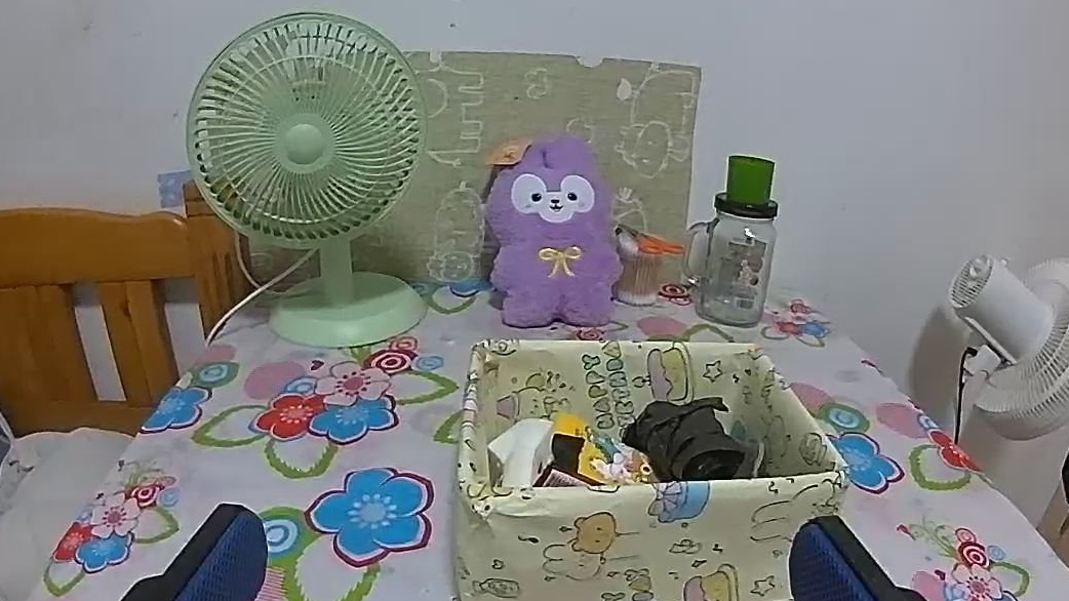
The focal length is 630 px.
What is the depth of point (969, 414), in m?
0.758
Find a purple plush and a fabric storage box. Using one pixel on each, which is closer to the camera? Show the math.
Purple plush: pixel (549, 203), depth ≈ 66.2 cm
Fabric storage box: pixel (595, 551), depth ≈ 27.8 cm
Comparison: 27.8 < 66.2
Closer: fabric storage box
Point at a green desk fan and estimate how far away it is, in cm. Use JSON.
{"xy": [304, 115], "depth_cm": 47.5}
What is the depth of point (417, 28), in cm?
65.9
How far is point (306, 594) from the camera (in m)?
0.322
